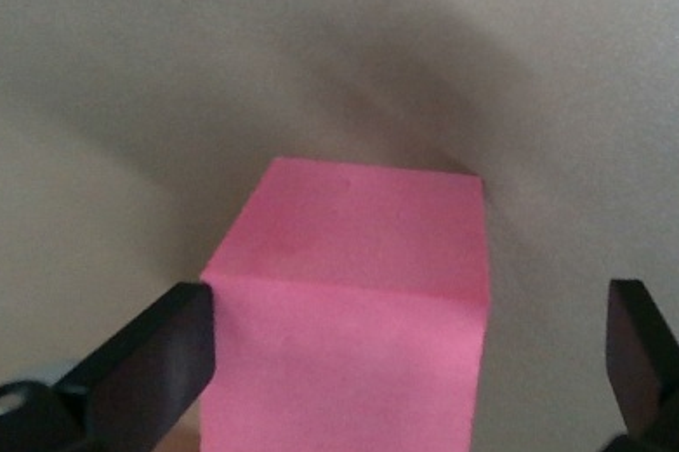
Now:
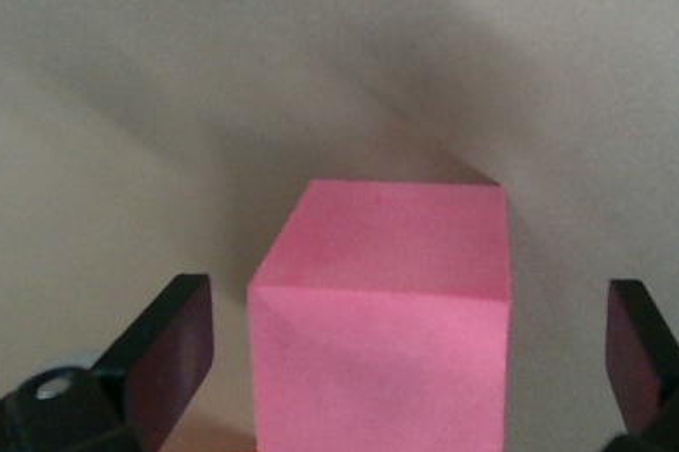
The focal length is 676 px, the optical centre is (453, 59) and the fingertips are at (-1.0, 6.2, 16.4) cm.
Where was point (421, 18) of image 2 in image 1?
out of view
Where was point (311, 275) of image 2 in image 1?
[272, 264]
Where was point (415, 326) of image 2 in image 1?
[384, 324]
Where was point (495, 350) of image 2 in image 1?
[470, 353]
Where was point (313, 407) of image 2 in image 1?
[266, 407]
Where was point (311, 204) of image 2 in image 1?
[273, 185]
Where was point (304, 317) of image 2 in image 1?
[262, 310]
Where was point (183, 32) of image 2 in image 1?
[115, 7]
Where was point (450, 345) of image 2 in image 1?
[421, 345]
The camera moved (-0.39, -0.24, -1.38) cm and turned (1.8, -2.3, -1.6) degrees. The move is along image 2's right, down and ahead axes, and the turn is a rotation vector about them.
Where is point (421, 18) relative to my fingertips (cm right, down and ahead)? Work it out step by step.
In image 1: out of view, so can't triangulate
Depth by eye ≈ 19.6 cm
Right of the camera = (x - centre x) · depth / focal length = (421 - 453) · 19.6 / 676 = -0.9 cm
Down from the camera = (y - centre y) · depth / focal length = (18 - 59) · 19.6 / 676 = -1.2 cm
From the fingertips = (right, down, depth) - fingertips = (-0.9, -1.2, 19.6) - (-1.0, 6.2, 16.4) = (0.1, -7.4, 3.2) cm
Between the fingers? no
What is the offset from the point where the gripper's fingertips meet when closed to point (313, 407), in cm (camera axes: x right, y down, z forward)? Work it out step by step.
In image 1: (266, 407)
Lens distortion: small
Without the rotation = (266, 407) rotated by (-1.8, 2.3, 1.6) degrees = (282, 425)
Parallax in x = 282 - 313 = -31 px
Pixels from centre = 282 - 453 = -171 px
Depth = (focal length · move right - pixels from centre · move ahead) / parallax = (676 · (-0.39) - (-171) · (-1.38)) / (-31) = (-263.64 - 235.98) / (-31) = -499.62 / (-31) = 16.1 cm
Right of the camera = (x - centre x) · depth / focal length = (313 - 453) · 16.1 / 676 = -3.3 cm
Down from the camera = (y - centre y) · depth / focal length = (407 - 59) · 16.1 / 676 = 8.3 cm
From the fingertips = (right, down, depth) - fingertips = (-3.3, 8.3, 16.1) - (-1.0, 6.2, 16.4) = (-2.3, 2.1, -0.3) cm
Between the fingers? no
